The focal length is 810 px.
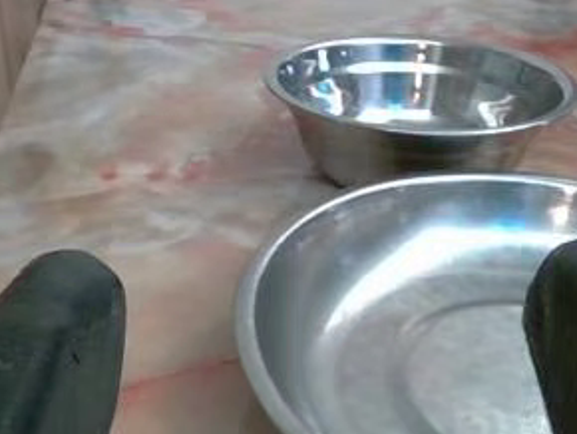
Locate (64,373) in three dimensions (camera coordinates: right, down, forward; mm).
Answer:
(-20, 14, 73)

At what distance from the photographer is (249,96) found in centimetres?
50.1

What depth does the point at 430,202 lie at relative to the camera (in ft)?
1.025

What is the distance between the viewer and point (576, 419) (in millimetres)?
87

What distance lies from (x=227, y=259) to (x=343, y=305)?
66 mm

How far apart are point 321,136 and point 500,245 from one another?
0.093 metres

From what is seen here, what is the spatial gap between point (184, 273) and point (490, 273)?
118mm

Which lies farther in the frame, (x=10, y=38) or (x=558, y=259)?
(x=10, y=38)

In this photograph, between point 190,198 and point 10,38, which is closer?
point 190,198

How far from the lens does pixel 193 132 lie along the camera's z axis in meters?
0.447

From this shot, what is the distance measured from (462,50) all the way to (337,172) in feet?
0.365

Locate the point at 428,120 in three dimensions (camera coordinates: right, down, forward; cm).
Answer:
(7.3, -4.9, 42.0)

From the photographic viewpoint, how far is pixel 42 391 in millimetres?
68

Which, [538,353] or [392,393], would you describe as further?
[392,393]

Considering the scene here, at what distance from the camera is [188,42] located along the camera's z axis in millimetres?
611

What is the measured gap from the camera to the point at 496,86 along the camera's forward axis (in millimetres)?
416

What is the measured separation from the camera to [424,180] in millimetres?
314
